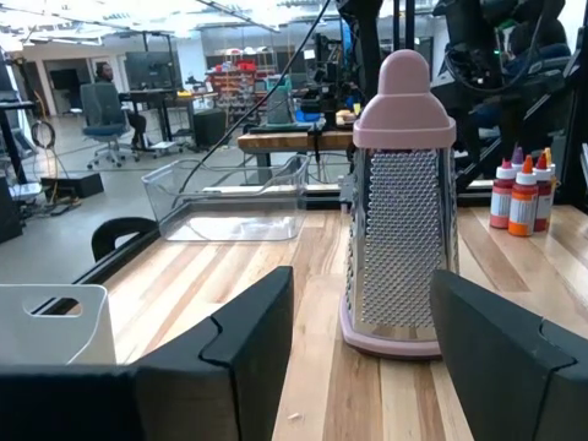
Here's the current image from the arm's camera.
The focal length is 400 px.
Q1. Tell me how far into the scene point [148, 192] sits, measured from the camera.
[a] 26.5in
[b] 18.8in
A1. a

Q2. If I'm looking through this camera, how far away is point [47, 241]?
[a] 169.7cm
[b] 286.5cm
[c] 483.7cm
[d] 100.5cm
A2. b

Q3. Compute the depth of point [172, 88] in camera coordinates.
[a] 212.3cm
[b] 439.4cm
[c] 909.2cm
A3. b

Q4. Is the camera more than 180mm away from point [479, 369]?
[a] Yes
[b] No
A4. b

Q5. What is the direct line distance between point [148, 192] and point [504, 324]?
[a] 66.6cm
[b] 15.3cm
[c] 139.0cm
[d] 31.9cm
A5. a

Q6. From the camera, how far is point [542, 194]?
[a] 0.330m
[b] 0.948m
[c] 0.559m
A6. c

